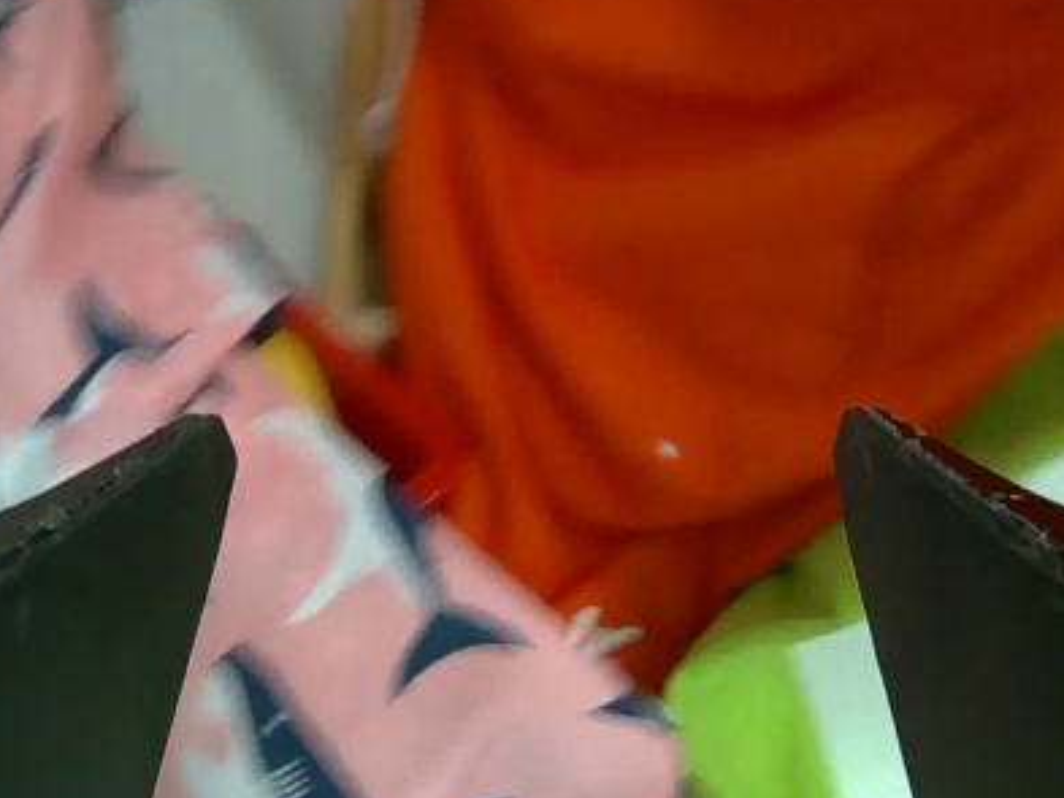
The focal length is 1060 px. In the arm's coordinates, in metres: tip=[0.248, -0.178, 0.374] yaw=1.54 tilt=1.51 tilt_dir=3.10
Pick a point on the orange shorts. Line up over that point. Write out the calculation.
Orange shorts: pixel (832, 144)
Where the gripper would land: (457, 783)
Offset right in the image ≈ 0.098 m
Offset up in the image ≈ 0.143 m
Image right, in the arm's axes = (cos(yaw), sin(yaw)) = (cos(1.54), sin(1.54)) = (0.031, 1.000)
Image up, in the arm's axes = (-sin(yaw), cos(yaw)) = (-1.000, 0.031)
Move = offset right × image right + offset up × image up = 0.098 × (0.031, 1.000) + 0.143 × (-1.000, 0.031) = (-0.140, 0.102) m
New position = tip + move = (0.248, -0.178) + (-0.140, 0.102) = (0.108, -0.076) m
Length of the move = √((-0.140)² + 0.102²) = 0.173 m
Lined up already (within 0.02 m)? 0.173 ≥ 0.02, so no
